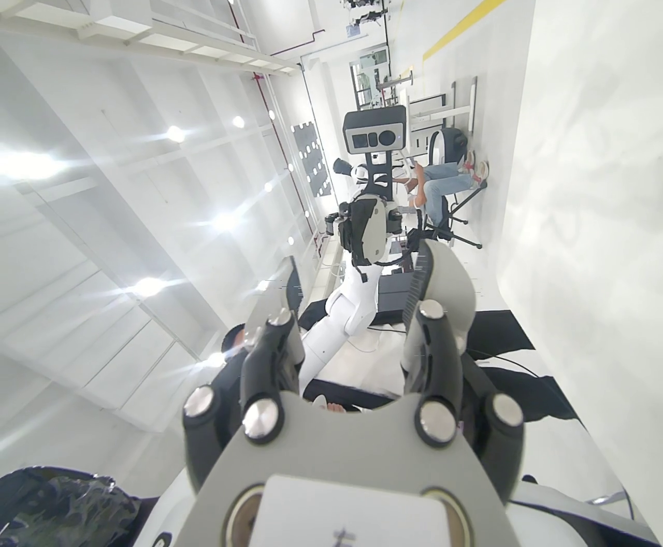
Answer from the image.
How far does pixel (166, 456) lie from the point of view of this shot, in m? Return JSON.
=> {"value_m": 3.171}
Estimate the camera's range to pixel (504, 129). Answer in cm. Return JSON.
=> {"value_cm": 168.6}
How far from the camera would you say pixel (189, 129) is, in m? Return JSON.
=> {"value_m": 3.735}
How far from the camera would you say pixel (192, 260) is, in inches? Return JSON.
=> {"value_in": 141.1}
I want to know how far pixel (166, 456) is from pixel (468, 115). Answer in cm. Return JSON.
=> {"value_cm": 564.1}
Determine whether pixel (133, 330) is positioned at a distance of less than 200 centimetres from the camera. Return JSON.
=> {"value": false}
